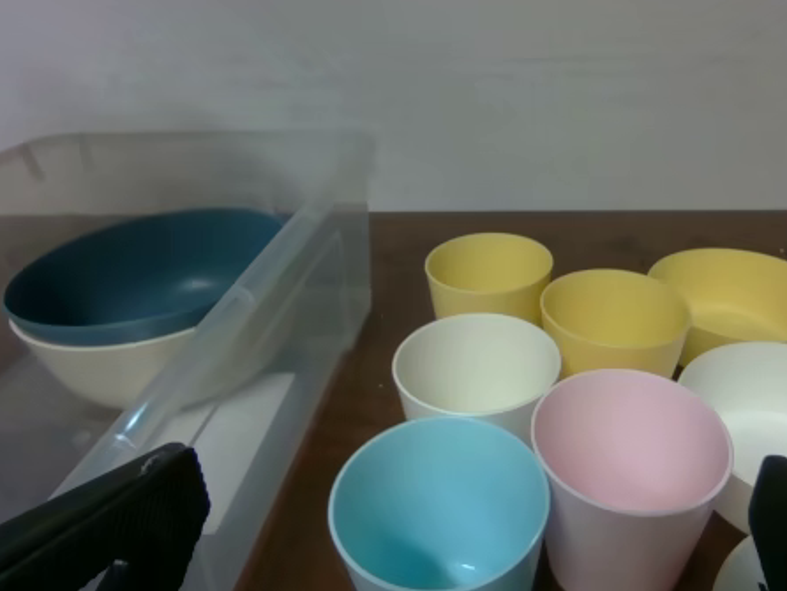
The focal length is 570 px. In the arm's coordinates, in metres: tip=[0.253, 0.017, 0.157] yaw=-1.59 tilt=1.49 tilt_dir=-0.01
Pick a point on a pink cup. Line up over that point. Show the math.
Pink cup: at (634, 448)
Spot straight below the gripper: below the image
Gap right in the image: about 0.064 m
Gap up in the image: about 0.126 m
Image right, in the arm's axes = (cos(yaw), sin(yaw)) = (cos(-1.59), sin(-1.59)) = (-0.019, -1.000)
Image up, in the arm's axes = (-sin(yaw), cos(yaw)) = (1.000, -0.019)
Move = gap right * image right + gap up * image up = 0.064 * (-0.019, -1.000) + 0.126 * (1.000, -0.019) = (0.125, -0.066) m
New position = tip + move = (0.253, 0.017) + (0.125, -0.066) = (0.378, -0.049) m
Distance to move = sqrt(0.125^2 + (-0.066)^2) = 0.141 m
Lined up already (within 0.02 m)? 0.141 >= 0.02, so no
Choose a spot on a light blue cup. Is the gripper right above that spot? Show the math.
Light blue cup: at (442, 486)
Spot straight below the gripper: below the image
Gap right in the image: about -0.022 m
Gap up in the image: about 0.106 m
Image right, in the arm's axes = (cos(yaw), sin(yaw)) = (cos(-1.59), sin(-1.59)) = (-0.019, -1.000)
Image up, in the arm's axes = (-sin(yaw), cos(yaw)) = (1.000, -0.019)
Move = gap right * image right + gap up * image up = -0.022 * (-0.019, -1.000) + 0.106 * (1.000, -0.019) = (0.106, 0.020) m
New position = tip + move = (0.253, 0.017) + (0.106, 0.020) = (0.359, 0.037) m
Distance to move = sqrt(0.106^2 + 0.020^2) = 0.108 m
Lined up (within 0.02 m)? 0.108 >= 0.02, so no
